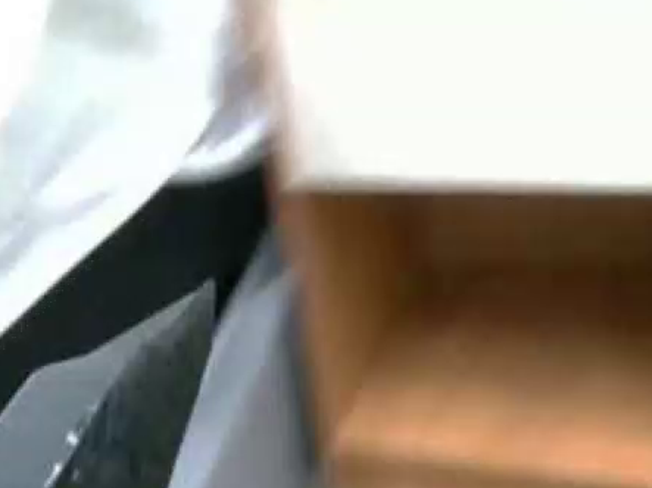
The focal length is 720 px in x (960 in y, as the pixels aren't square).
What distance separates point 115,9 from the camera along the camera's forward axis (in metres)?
0.406

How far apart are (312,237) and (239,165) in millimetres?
78

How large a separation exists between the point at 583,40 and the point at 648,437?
0.980 ft

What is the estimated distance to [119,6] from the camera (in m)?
0.406

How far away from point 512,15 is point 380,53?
0.324ft

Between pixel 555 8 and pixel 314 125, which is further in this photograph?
pixel 314 125

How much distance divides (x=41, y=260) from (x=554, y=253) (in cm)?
61.4

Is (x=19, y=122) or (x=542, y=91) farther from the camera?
(x=542, y=91)

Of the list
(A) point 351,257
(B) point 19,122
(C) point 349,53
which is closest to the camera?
(B) point 19,122

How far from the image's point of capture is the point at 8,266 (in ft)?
1.263

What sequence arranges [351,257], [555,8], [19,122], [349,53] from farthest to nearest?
[351,257], [349,53], [555,8], [19,122]

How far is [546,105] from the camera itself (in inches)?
19.38

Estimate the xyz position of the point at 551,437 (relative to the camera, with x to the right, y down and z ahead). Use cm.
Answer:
(21.1, 13.5, 64.2)

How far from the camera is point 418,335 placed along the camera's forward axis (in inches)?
31.39

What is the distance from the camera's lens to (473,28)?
0.492 m

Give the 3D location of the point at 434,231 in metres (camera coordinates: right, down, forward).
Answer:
(0.141, -0.011, 0.912)

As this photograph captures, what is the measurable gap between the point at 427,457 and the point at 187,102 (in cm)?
35.1

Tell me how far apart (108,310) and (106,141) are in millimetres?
122

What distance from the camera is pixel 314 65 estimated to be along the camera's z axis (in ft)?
1.812

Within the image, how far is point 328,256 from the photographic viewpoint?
0.672m

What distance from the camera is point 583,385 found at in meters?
0.675

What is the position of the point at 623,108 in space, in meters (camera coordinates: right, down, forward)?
(0.202, -0.070, 0.472)

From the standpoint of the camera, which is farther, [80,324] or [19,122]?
[80,324]
